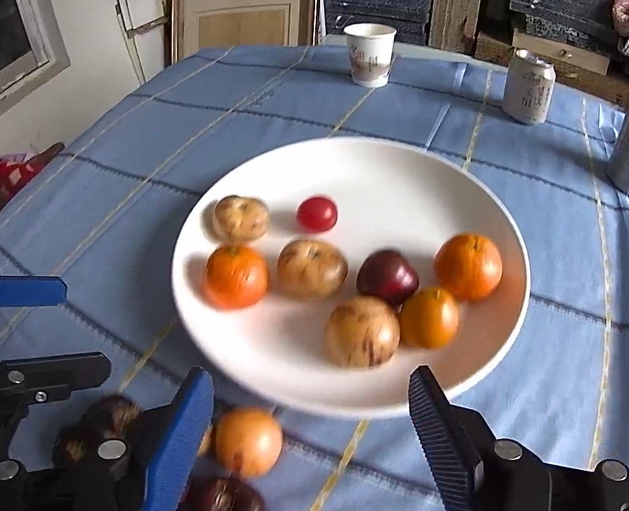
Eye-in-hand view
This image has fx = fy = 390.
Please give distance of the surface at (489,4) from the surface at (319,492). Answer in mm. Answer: Approximately 1553 mm.
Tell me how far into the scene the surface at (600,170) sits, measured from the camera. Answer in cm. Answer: Approximately 37.8 cm.
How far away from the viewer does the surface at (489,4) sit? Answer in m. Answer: Approximately 1.115 m.
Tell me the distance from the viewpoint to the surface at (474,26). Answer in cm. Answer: Approximately 109.5 cm.
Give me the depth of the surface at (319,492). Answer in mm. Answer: Approximately 191 mm.
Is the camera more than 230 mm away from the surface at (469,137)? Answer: Yes.
